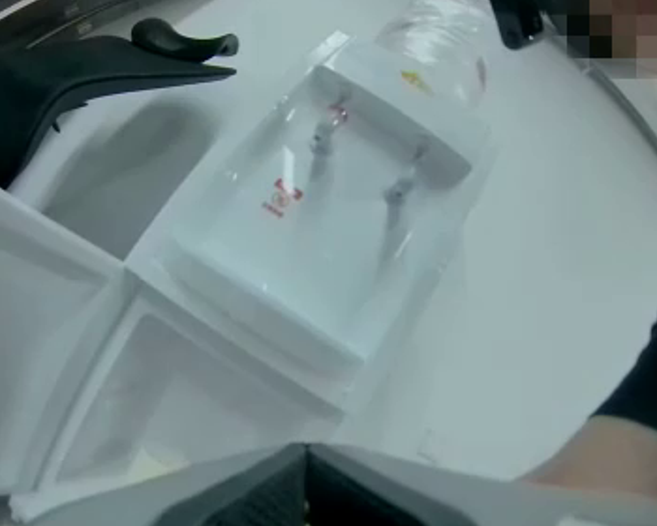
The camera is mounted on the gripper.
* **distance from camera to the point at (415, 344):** 72.9 centimeters
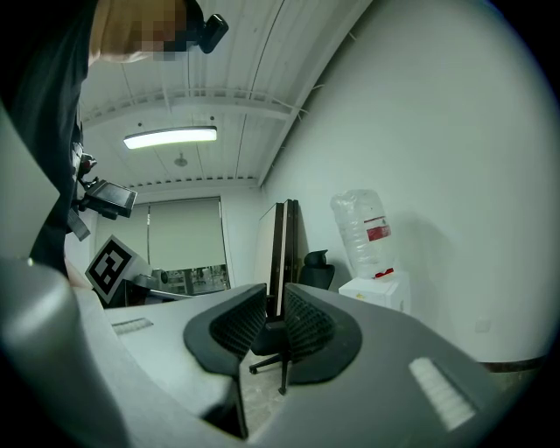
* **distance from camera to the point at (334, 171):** 116.0 centimeters
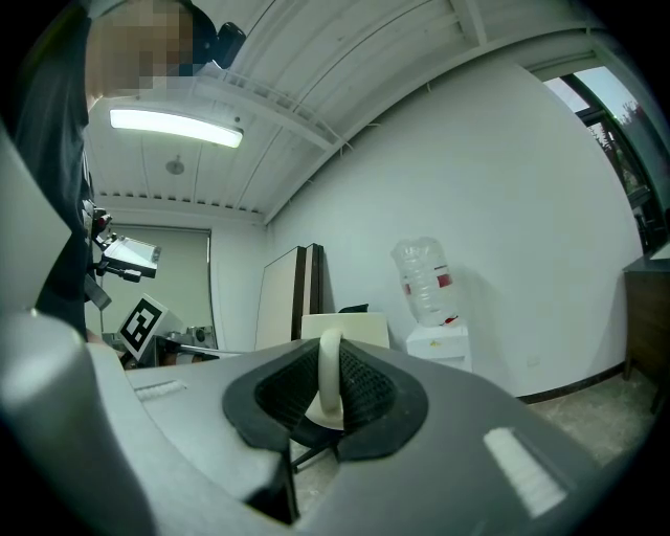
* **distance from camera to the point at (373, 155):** 135.8 centimeters
